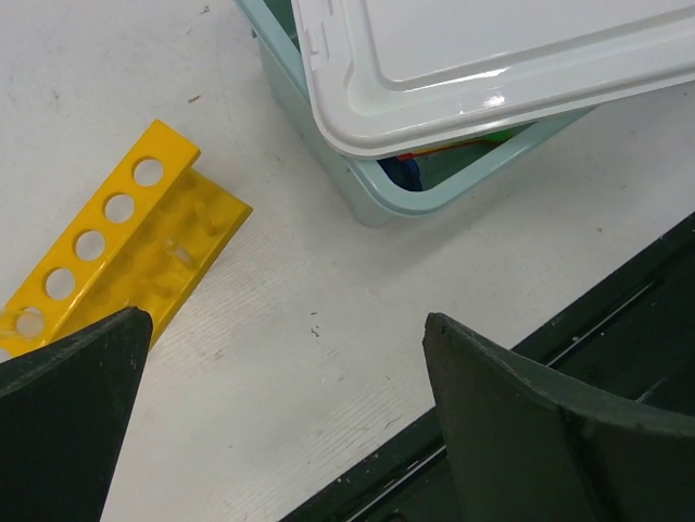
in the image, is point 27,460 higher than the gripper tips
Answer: no
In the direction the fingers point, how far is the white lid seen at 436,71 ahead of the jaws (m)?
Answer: 0.170 metres
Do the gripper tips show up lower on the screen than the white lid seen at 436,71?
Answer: yes
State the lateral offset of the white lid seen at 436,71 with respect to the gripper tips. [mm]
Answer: 79 millimetres right
